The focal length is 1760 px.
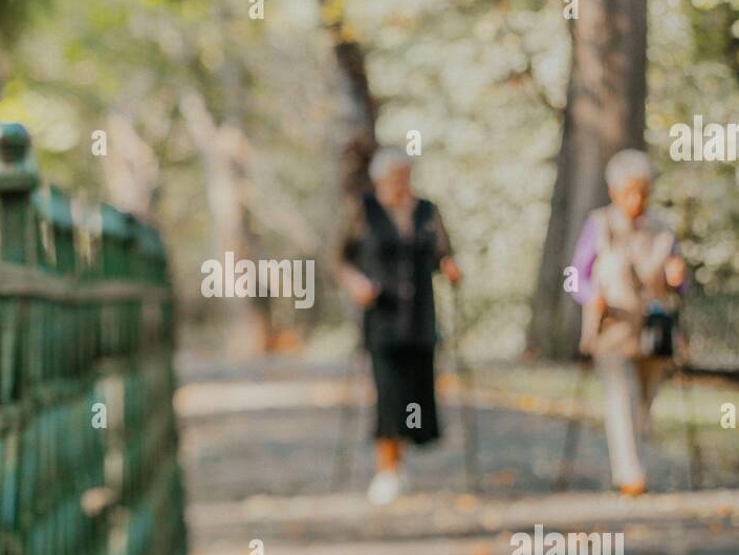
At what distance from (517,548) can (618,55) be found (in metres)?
4.37

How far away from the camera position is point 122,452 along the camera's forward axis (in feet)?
24.6

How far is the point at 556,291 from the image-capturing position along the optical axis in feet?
13.6

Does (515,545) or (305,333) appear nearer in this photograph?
(515,545)

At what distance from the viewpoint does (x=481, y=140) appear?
5335 mm

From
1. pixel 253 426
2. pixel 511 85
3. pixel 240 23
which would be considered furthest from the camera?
pixel 240 23

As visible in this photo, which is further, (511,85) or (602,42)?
(511,85)

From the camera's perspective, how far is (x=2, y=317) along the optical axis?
4.40 metres

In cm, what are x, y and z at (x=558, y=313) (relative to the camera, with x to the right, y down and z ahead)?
(49, 9, 465)

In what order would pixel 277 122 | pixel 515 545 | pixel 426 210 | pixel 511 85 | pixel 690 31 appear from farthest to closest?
pixel 277 122 → pixel 426 210 → pixel 515 545 → pixel 511 85 → pixel 690 31

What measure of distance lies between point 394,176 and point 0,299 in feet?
18.4

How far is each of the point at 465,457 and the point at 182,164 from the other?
3341 cm

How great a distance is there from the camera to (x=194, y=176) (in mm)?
49299

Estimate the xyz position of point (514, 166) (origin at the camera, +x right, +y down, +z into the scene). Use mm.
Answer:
(369, -284, 4566)

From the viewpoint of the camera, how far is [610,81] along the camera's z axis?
3356 mm

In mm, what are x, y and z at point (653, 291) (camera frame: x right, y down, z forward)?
(535, 26, 3371)

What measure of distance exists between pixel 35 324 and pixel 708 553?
7.76 ft

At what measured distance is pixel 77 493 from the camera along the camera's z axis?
598cm

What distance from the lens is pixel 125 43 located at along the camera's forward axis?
29.0 m

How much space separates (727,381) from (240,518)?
1045 centimetres

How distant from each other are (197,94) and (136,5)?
560 centimetres

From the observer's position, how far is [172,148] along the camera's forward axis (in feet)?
146

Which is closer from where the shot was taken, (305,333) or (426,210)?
(426,210)
